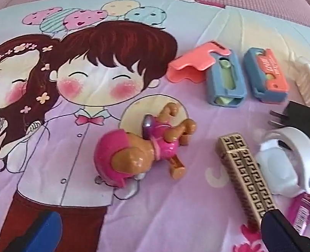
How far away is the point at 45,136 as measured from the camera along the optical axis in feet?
0.630

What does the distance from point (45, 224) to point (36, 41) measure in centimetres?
25.6

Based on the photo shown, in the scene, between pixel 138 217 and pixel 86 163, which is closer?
pixel 138 217

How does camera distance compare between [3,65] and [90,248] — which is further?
[3,65]

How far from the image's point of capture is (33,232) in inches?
3.12

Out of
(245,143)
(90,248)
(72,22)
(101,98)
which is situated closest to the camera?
(90,248)

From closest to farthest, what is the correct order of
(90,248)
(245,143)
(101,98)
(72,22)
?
(90,248) → (245,143) → (101,98) → (72,22)

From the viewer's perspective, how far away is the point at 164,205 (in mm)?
161

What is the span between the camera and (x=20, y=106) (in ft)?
0.690

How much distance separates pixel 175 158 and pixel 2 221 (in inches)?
5.70

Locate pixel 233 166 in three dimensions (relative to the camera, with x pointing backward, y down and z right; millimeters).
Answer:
(-167, 30, 59)

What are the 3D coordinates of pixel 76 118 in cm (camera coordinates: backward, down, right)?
(-20.5, -0.7, -7.1)

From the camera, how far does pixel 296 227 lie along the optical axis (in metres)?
0.139

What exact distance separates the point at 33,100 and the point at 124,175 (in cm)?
13.4

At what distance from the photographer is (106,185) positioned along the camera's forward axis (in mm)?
169

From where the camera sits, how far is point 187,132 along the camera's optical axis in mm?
173

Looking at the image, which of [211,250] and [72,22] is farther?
[72,22]

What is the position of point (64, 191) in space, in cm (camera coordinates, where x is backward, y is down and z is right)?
(-16.4, 4.8, -6.9)

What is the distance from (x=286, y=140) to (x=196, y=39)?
171mm

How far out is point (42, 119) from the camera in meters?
0.203

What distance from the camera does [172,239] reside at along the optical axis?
0.477ft

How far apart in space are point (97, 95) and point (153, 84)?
2.17 inches

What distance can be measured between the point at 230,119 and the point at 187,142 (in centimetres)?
5.0
